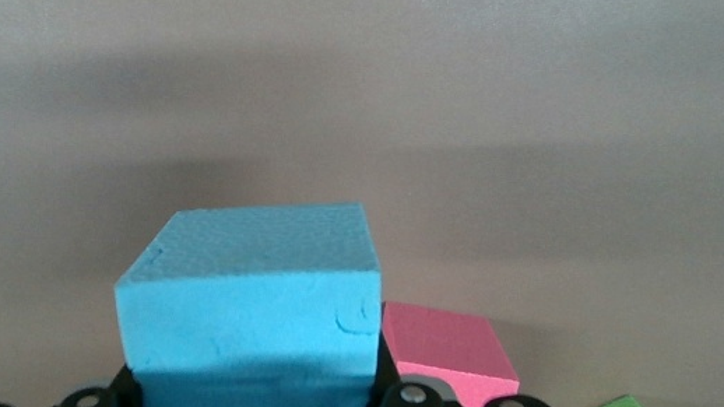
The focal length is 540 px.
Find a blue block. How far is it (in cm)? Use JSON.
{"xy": [248, 306], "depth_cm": 11.3}
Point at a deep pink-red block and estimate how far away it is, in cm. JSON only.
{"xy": [456, 348], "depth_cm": 28.0}
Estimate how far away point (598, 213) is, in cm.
29.6
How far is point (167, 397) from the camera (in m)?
0.117
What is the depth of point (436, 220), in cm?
30.2
